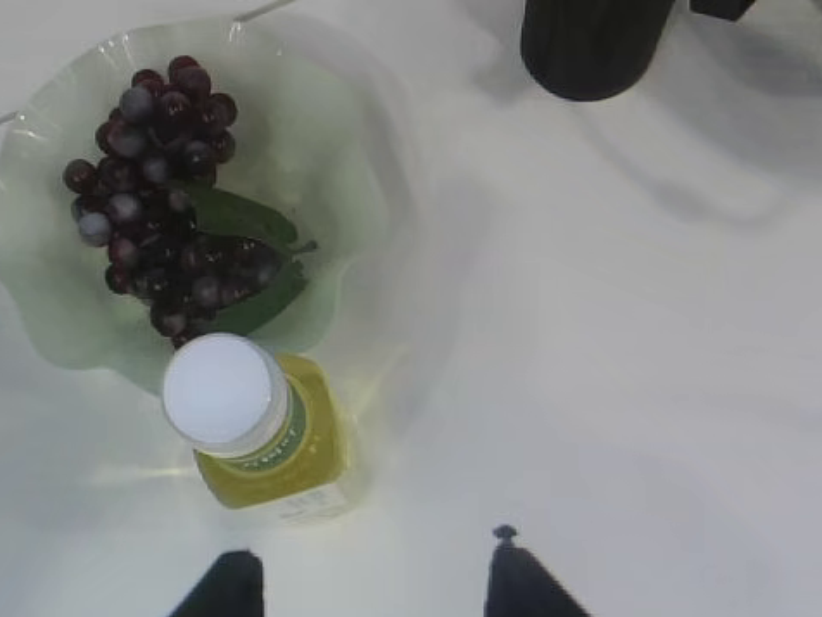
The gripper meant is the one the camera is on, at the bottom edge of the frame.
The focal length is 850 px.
Distance from the claw tips to the wavy-edged pale green plate at x=38, y=311 is estimated at 15.3 inches.
Right now, the white cap at x=263, y=441 is 6.9 inches from the gripper tips.
